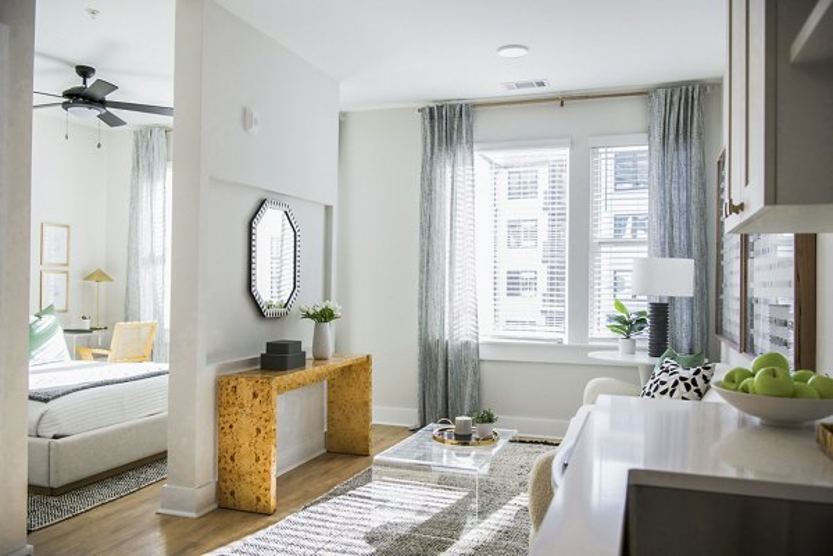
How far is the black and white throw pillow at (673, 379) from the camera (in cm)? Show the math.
Opposite edges: (649, 378), (711, 386)
Physical size ≈ 31.3 cm
Size in pixels = √((711 - 649)² + (386 - 378)²) = 63 px
Focal length ≈ 660 px
Distance from the camera = focal length · physical size / size in pixels = 660 · 31.3 / 63 = 327.9 cm
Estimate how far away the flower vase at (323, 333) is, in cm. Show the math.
Opposite edges: (321, 302), (321, 360)
Physical size ≈ 38.3 cm
Size in pixels = 360 - 302 = 58 px
Distance from the camera = focal length · physical size / size in pixels = 660 · 38.3 / 58 = 435.8 cm
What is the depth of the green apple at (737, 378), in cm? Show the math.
Opposite edges: (721, 378), (750, 378)
Physical size ≈ 7.7 cm
Size in pixels = 750 - 721 = 29 px
Distance from the camera = focal length · physical size / size in pixels = 660 · 7.7 / 29 = 175.2 cm
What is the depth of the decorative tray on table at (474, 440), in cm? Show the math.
Opposite edges: (431, 435), (499, 439)
Physical size ≈ 36.9 cm
Size in pixels = √((499 - 431)² + (439 - 435)²) = 68 px
Distance from the camera = focal length · physical size / size in pixels = 660 · 36.9 / 68 = 358.1 cm
